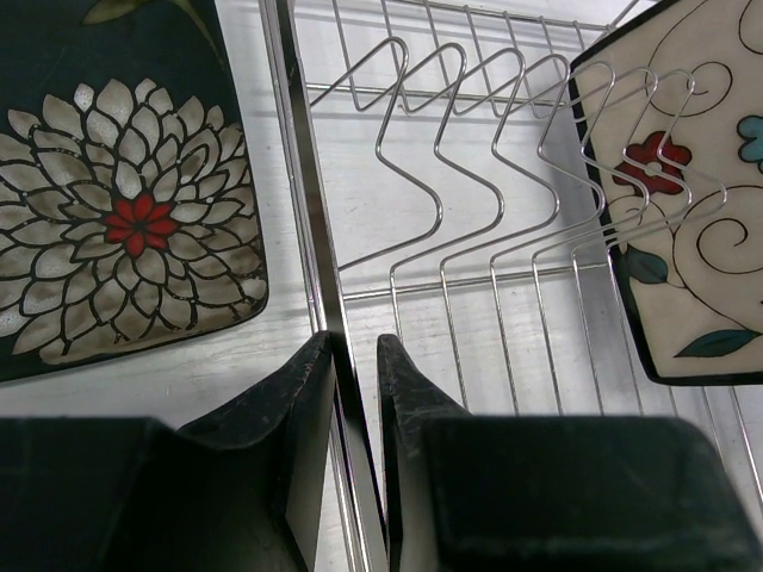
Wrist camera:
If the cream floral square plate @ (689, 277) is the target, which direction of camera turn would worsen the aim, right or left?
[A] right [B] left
B
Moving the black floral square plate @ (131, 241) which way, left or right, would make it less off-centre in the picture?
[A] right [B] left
A
